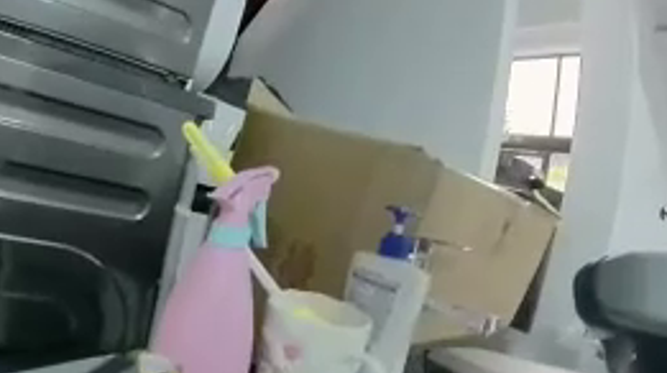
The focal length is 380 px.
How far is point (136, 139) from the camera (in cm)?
55.3
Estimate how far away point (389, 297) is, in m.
0.38
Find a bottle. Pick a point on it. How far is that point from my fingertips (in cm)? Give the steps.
Where the fingertips would meet: pixel (312, 347), depth ~ 11.0 cm
Bottle: pixel (387, 282), depth ~ 38.2 cm
Forward = object depth - fingertip depth = 38.2 - 11.0 = 27.2 cm
Right of the fingertips ~ 9.6 cm
Down from the fingertips ~ 6.2 cm
Straight-line distance = sqrt(forward**2 + right**2 + down**2) = sqrt(27.2**2 + 9.6**2 + 6.2**2) = 29.5 cm
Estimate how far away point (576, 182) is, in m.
1.49
